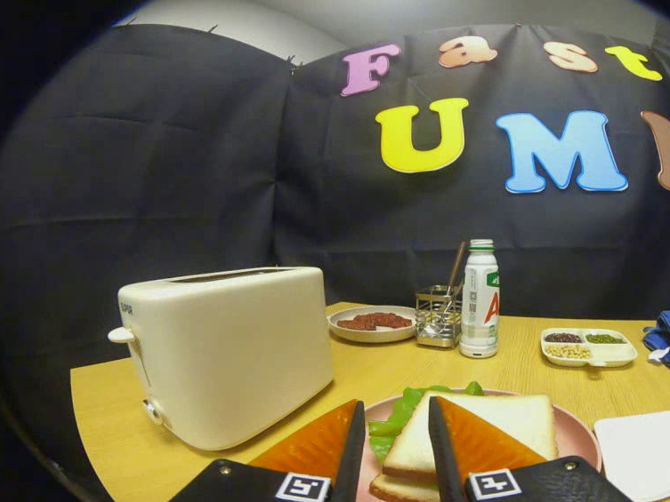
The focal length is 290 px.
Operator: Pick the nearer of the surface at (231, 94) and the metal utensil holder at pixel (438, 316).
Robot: the metal utensil holder at pixel (438, 316)
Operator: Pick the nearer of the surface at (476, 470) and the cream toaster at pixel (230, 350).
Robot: the surface at (476, 470)
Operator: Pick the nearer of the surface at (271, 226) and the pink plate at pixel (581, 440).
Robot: the pink plate at pixel (581, 440)
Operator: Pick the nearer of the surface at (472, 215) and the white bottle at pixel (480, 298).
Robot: the white bottle at pixel (480, 298)
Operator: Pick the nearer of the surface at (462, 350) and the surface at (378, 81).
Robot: the surface at (462, 350)
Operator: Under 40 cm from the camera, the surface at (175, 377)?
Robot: yes
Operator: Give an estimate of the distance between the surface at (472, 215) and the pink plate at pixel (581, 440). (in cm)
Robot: 73.6 cm
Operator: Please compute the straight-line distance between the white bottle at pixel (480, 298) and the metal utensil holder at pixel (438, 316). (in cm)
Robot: 10.3 cm
